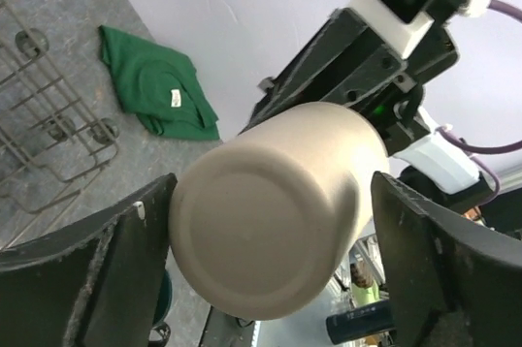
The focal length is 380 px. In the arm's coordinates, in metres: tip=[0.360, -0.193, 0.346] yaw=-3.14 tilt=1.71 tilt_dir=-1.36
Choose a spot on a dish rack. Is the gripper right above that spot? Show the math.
Dish rack: pixel (41, 146)
Going straight down, the gripper lands at: (273, 180)
Offset right in the image: about -0.009 m
Offset up in the image: about 0.248 m
Image right, in the arm's axes = (cos(yaw), sin(yaw)) = (cos(-3.14), sin(-3.14)) = (-1.000, -0.002)
Image up, in the arm's axes = (-sin(yaw), cos(yaw)) = (0.002, -1.000)
Move = offset right * image right + offset up * image up = -0.009 * (-1.000, -0.002) + 0.248 * (0.002, -1.000) = (0.009, -0.248) m
Target = tip + move = (0.360, -0.193) + (0.009, -0.248) = (0.369, -0.441) m
Length of the move = sqrt(0.009^2 + (-0.248)^2) = 0.248 m
Lined up (within 0.02 m)? 0.248 >= 0.02, so no
